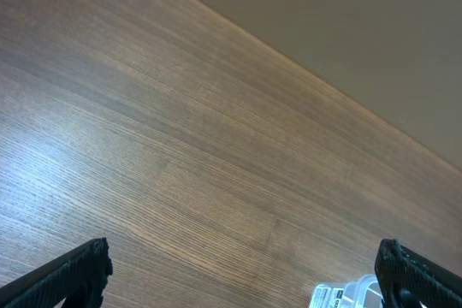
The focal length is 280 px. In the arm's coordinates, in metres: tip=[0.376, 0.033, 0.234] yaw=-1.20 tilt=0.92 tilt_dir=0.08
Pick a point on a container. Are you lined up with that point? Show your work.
Container: pixel (357, 294)
Spot straight below the gripper: (162, 267)
Offset right in the image ≈ 0.183 m
Offset up in the image ≈ -0.024 m
Image right, in the arm's axes = (cos(yaw), sin(yaw)) = (cos(-1.20), sin(-1.20)) = (0.362, -0.932)
Image up, in the arm's axes = (-sin(yaw), cos(yaw)) = (0.932, 0.362)
Move = offset right × image right + offset up × image up = 0.183 × (0.362, -0.932) + (-0.024) × (0.932, 0.362) = (0.044, -0.179) m
Goal = tip + move = (0.376, 0.033) + (0.044, -0.179) = (0.420, -0.146) m
Distance to move = √(0.044² + (-0.179)²) = 0.184 m
Lined up (within 0.02 m)? 0.184 ≥ 0.02, so no
